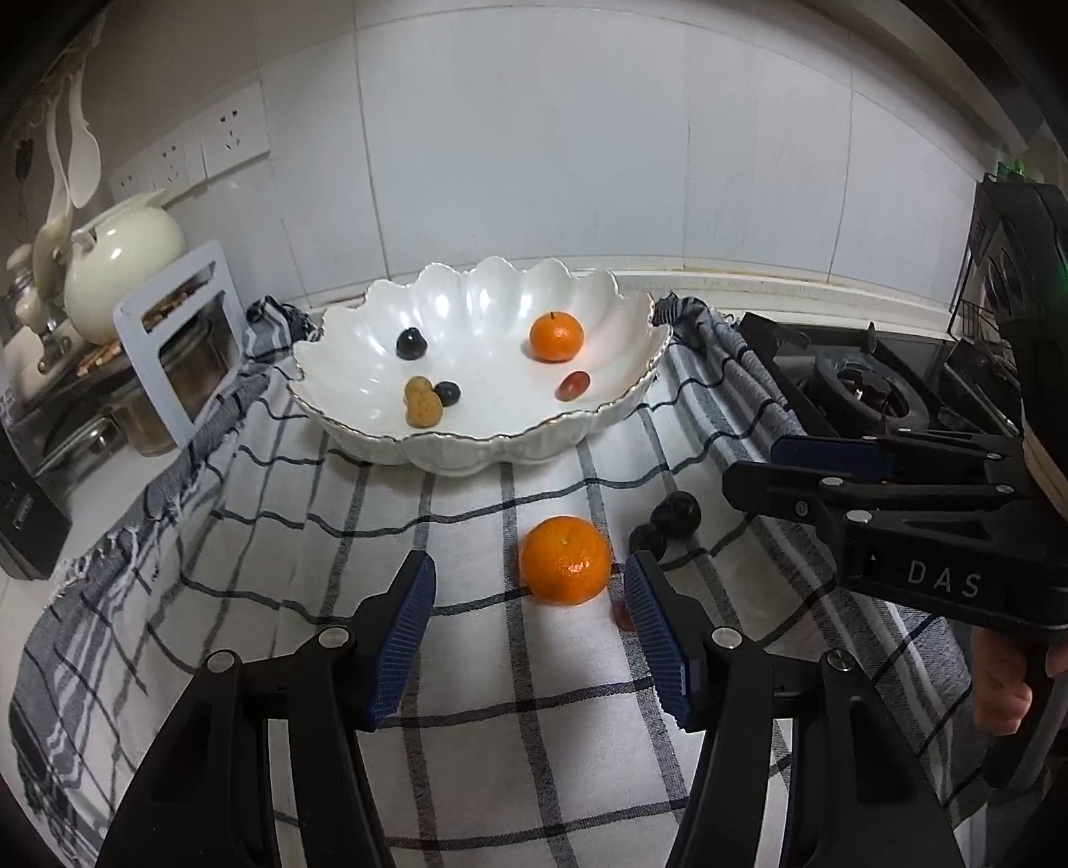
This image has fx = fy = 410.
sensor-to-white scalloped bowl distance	0.392 m
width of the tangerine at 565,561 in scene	0.044 m
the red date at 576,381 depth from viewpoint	0.305 m
